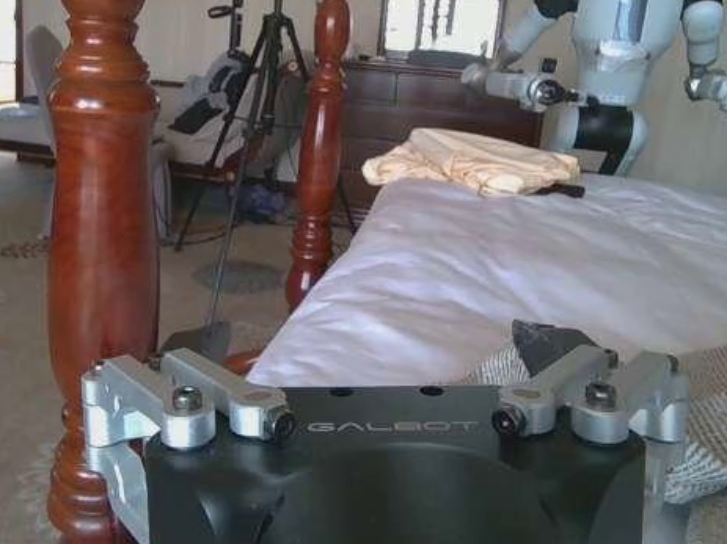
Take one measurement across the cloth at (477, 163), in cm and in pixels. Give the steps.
Real span ~ 46.9 cm
Endpoints: (385, 154), (578, 173)
Span in pixels = sqrt((578 - 385)**2 + (173 - 154)**2) = 194 px
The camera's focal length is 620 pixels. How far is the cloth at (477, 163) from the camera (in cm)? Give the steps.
Distance from the camera = focal length * real span / span in pixels = 620 * 46.9 / 194 = 149.9 cm
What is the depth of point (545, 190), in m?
1.439
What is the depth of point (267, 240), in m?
2.994
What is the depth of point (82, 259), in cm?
51.8
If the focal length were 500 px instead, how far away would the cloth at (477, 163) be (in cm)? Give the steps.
Distance from the camera = focal length * real span / span in pixels = 500 * 46.9 / 194 = 120.9 cm
